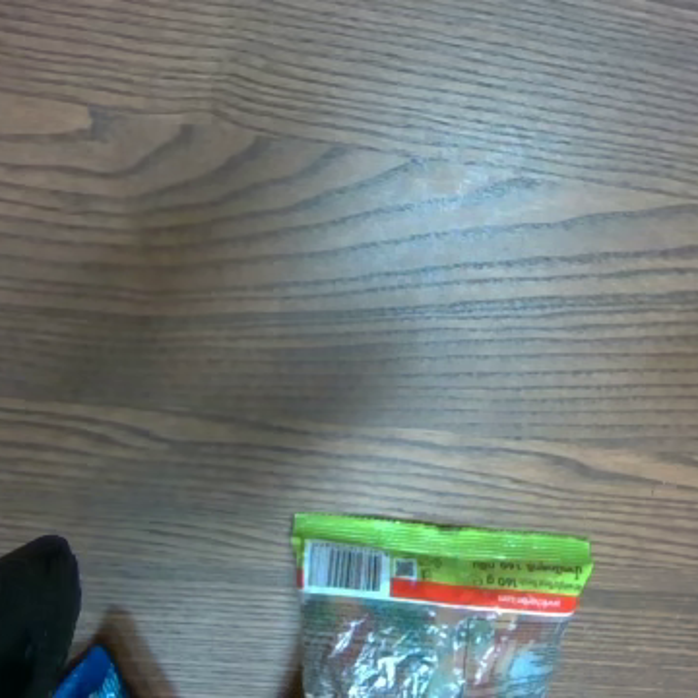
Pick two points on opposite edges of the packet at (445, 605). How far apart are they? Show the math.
Real size ~ 13.5 cm
Edge pixels: (301, 605), (574, 605)
Apparent size = 574 - 301 = 273 px
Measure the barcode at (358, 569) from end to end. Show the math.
Real size ~ 3.8 cm
Edge pixels: (306, 566), (387, 572)
Apparent size = sqrt((387 - 306)**2 + (572 - 566)**2) = 81 px
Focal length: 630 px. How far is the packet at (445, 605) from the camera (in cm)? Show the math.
Depth = focal length * real size / apparent size = 630 * 13.5 / 273 = 31.2 cm
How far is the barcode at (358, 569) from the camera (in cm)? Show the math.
Depth = focal length * real size / apparent size = 630 * 3.8 / 81 = 29.6 cm
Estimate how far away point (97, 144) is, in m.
0.250
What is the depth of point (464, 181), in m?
0.271
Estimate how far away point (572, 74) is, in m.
0.269
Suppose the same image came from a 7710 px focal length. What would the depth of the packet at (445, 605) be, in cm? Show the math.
Depth = focal length * real size / apparent size = 7710 * 13.5 / 273 = 381.3 cm
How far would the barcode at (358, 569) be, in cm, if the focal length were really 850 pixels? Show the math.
Depth = focal length * real size / apparent size = 850 * 3.8 / 81 = 39.9 cm
